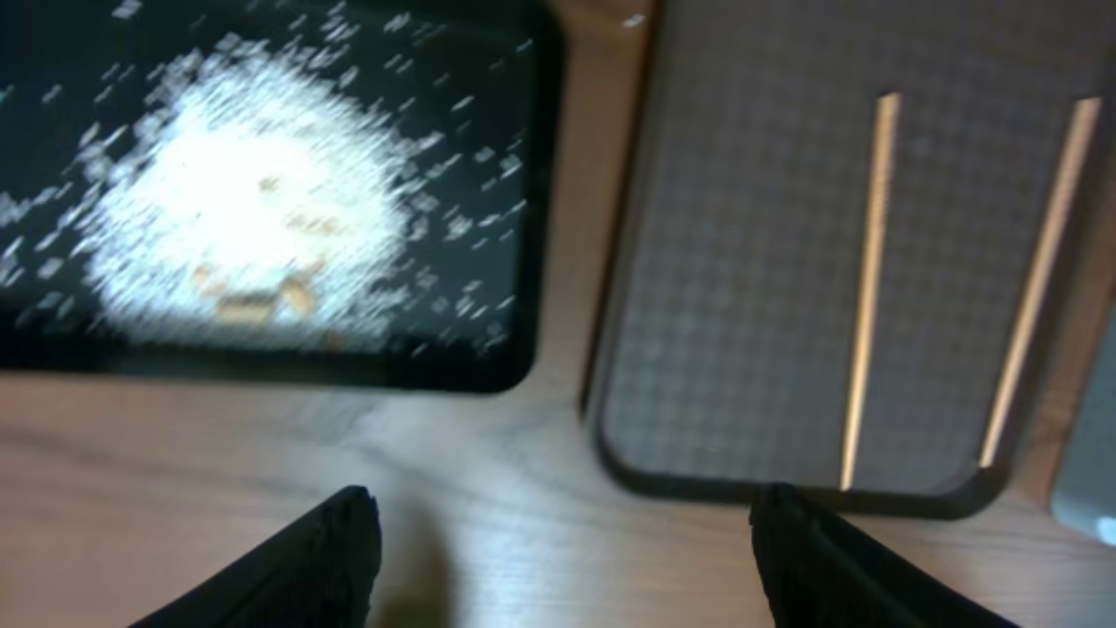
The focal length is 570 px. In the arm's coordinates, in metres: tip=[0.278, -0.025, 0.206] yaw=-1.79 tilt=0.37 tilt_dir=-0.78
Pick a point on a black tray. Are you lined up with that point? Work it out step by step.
Black tray: at (459, 35)
Going straight down, the gripper lands at: (479, 321)
Offset right in the image ≈ -0.010 m
Offset up in the image ≈ 0.143 m
Image right, in the arm's axes = (cos(yaw), sin(yaw)) = (cos(-1.79), sin(-1.79)) = (-0.217, -0.976)
Image up, in the arm's axes = (-sin(yaw), cos(yaw)) = (0.976, -0.217)
Move = offset right × image right + offset up × image up = -0.010 × (-0.217, -0.976) + 0.143 × (0.976, -0.217) = (0.142, -0.021) m
Goal = tip + move = (0.278, -0.025) + (0.142, -0.021) = (0.420, -0.046) m
Distance to move = √(0.142² + (-0.021)²) = 0.144 m
Lined up (within 0.02 m)? 0.144 ≥ 0.02, so no
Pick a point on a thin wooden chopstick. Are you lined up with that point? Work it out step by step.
Thin wooden chopstick: at (890, 102)
Going straight down, the gripper lands at: (479, 321)
Offset right in the image ≈ 0.236 m
Offset up in the image ≈ 0.126 m
Image right, in the arm's axes = (cos(yaw), sin(yaw)) = (cos(-1.79), sin(-1.79)) = (-0.217, -0.976)
Image up, in the arm's axes = (-sin(yaw), cos(yaw)) = (0.976, -0.217)
Move = offset right × image right + offset up × image up = 0.236 × (-0.217, -0.976) + 0.126 × (0.976, -0.217) = (0.072, -0.258) m
Goal = tip + move = (0.278, -0.025) + (0.072, -0.258) = (0.350, -0.283) m
Distance to move = √(0.072² + (-0.258)²) = 0.268 m
Lined up (within 0.02 m)? 0.268 ≥ 0.02, so no
